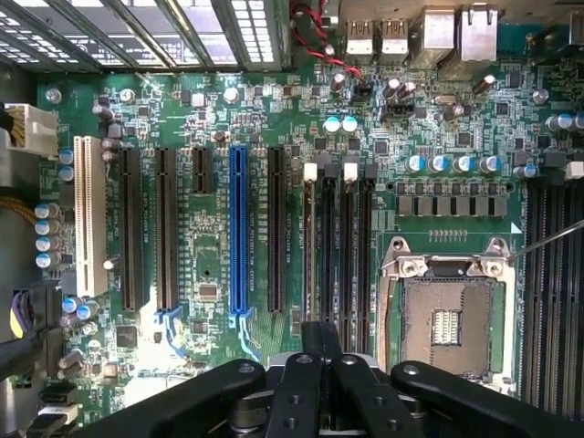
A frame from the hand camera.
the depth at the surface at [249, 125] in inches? ~7.9 inches.
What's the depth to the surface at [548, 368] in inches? ~7.9 inches.
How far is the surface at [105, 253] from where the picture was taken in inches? ~7.8 inches.
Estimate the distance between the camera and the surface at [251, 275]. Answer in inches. ~8.0 inches.
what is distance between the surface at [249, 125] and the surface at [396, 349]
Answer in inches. ~5.9 inches.
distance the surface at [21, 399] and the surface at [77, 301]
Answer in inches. ~2.5 inches.
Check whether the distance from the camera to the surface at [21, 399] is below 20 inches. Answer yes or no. Yes.
